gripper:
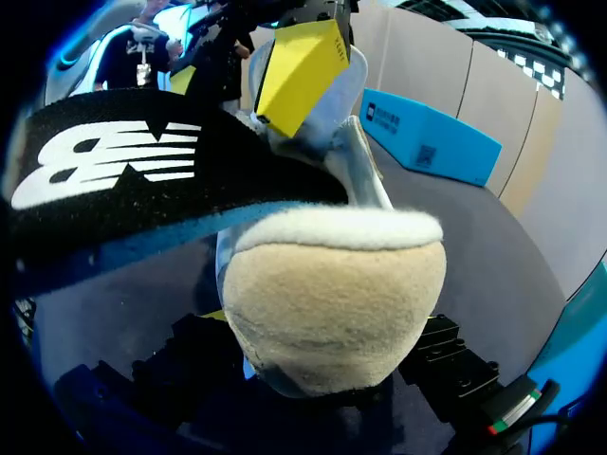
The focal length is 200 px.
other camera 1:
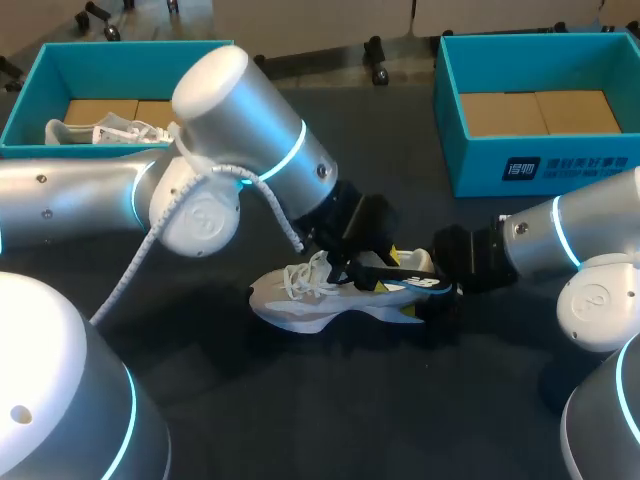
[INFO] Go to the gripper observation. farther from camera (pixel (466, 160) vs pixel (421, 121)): Pixel (466, 160).
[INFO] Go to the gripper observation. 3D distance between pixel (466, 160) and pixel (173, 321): 0.57m.
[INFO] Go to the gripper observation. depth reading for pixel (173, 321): 0.11m.
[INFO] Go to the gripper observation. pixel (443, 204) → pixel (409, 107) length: 0.21m.
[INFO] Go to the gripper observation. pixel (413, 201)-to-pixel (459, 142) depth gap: 0.04m.
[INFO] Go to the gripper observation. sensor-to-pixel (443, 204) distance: 0.29m.
